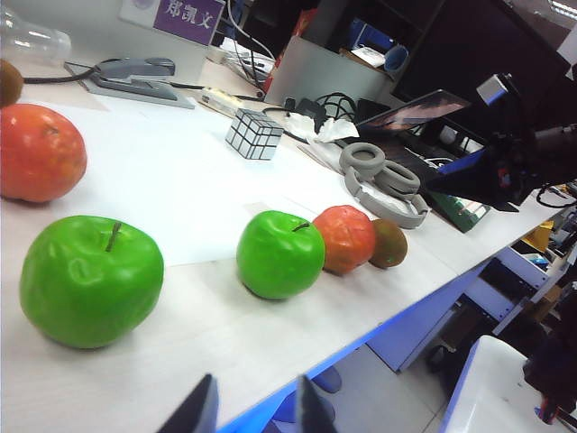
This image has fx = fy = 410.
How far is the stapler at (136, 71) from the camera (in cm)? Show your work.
Actual size ≈ 5.1 cm
Edges: (133, 92), (139, 58)
Size in the image = √((139 − 133)² + (92 − 58)²) = 35 px
Depth = focal length × actual size / size in the image = 410 × 5.1 / 35 = 59.7 cm
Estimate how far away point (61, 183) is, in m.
0.327
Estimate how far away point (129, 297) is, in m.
0.235
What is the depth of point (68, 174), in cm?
32.8
